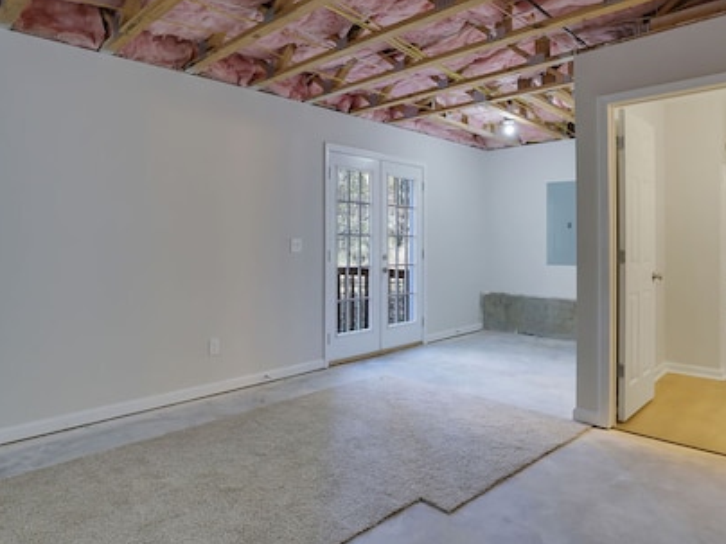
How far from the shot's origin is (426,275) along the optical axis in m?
6.34

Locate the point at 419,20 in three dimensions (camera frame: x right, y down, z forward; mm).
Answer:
(331, -1529, 2995)

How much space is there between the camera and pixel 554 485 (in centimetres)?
282

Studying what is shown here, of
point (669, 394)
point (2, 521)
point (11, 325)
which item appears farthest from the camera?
point (669, 394)

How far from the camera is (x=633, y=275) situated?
154 inches

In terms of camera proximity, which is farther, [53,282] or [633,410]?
[633,410]

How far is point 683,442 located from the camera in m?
3.53

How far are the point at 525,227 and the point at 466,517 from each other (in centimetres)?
533

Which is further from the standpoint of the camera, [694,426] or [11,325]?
[694,426]

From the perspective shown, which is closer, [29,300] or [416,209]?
[29,300]

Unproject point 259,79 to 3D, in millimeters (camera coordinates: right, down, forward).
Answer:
(-898, -1656, 4134)

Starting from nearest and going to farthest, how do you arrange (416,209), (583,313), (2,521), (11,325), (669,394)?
(2,521) → (11,325) → (583,313) → (669,394) → (416,209)

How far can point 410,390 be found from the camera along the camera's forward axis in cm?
440

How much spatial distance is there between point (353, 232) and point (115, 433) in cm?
301

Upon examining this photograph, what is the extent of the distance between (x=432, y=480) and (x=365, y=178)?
348 cm

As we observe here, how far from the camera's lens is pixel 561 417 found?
3.86 metres

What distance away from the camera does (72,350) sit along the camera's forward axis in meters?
3.29

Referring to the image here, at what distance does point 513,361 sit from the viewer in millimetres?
5539

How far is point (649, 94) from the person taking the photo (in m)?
3.38

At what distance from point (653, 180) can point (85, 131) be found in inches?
177

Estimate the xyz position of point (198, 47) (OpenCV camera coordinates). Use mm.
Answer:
(-1264, -1721, 3620)

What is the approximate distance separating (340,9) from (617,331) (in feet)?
9.39

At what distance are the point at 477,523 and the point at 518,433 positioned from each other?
1.21 metres
